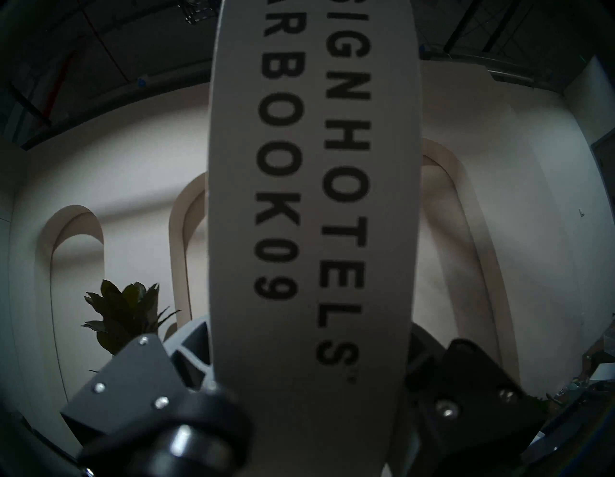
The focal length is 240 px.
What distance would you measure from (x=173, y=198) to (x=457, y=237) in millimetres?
2012

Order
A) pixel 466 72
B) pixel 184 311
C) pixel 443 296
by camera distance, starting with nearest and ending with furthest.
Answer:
pixel 184 311 → pixel 443 296 → pixel 466 72

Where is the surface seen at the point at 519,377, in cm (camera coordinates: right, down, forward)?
(145.8, 93.4, 123.0)

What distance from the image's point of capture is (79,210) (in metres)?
1.523

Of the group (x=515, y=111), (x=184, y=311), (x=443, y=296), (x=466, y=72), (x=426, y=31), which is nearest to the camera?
(x=184, y=311)

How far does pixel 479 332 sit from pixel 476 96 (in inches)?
76.48

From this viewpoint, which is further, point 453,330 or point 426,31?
point 426,31

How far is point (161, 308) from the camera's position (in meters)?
1.314

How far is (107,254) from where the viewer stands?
1376mm

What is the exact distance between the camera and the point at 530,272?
1.383 meters

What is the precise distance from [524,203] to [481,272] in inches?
24.97

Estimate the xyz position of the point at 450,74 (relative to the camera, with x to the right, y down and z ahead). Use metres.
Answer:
(1.308, -1.472, 1.787)

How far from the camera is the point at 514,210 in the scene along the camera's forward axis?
1488 millimetres

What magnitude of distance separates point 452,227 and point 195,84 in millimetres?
2345

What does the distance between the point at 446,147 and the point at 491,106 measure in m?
0.778

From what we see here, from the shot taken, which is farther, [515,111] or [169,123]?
[515,111]

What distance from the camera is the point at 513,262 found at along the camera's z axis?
1400 mm

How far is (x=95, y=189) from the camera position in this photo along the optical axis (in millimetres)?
1477

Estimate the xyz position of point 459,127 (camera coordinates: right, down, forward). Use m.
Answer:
(1.211, -0.866, 1.641)

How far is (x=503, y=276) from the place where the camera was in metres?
1.379

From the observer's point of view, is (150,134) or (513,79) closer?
(150,134)

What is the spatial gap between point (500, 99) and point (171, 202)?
2.873 meters

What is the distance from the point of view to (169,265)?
1.372 m
